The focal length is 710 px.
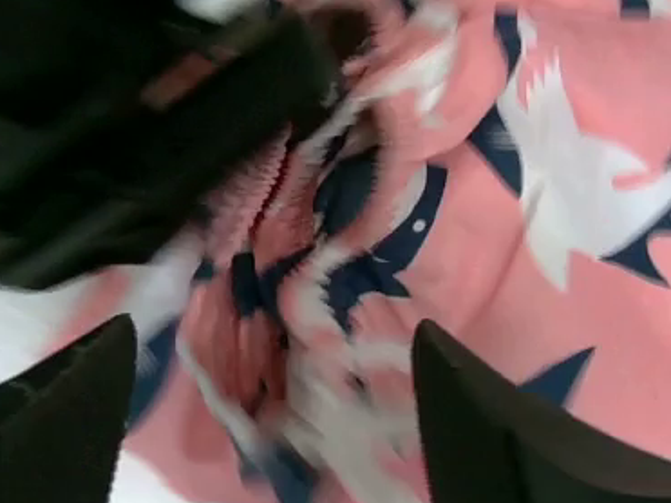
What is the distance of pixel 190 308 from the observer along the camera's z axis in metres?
0.243

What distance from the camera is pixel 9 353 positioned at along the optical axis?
26.5cm

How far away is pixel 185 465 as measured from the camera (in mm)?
254

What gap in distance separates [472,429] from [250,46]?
0.099m

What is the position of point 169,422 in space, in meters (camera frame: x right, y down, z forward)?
(-0.059, 0.060, 0.248)

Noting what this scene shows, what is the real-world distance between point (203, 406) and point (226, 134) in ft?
0.396

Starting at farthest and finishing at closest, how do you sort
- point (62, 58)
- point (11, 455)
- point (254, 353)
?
point (254, 353) > point (62, 58) > point (11, 455)

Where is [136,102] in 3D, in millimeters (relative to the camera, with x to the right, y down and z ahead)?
(-44, -33, 155)

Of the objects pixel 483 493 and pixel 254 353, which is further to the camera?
pixel 254 353

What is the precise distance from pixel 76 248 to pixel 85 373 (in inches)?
2.75

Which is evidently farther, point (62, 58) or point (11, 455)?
point (62, 58)

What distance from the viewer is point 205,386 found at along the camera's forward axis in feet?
0.808

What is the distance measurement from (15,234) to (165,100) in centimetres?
4.9

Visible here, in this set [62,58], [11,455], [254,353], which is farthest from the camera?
[254,353]

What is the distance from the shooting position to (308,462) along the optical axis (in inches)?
10.24

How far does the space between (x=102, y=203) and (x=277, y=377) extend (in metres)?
0.114

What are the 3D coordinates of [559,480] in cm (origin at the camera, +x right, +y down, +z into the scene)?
(2.2, 2.2, 7.0)

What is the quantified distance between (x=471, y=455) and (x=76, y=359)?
0.210 feet

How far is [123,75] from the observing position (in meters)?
0.145

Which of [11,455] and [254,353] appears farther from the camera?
[254,353]

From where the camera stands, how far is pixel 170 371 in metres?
0.243

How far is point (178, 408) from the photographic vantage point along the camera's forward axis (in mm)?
246

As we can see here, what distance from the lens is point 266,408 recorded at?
0.257 m
